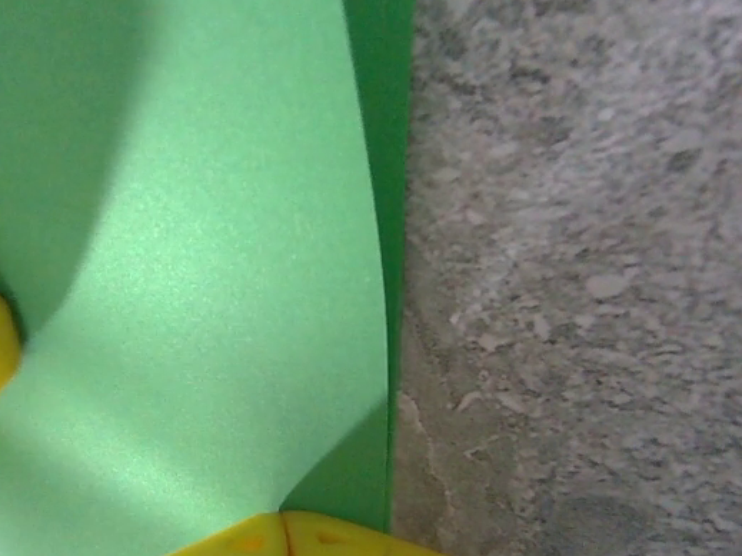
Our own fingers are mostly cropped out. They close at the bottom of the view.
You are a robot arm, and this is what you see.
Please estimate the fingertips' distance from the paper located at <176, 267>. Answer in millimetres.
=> 49 millimetres
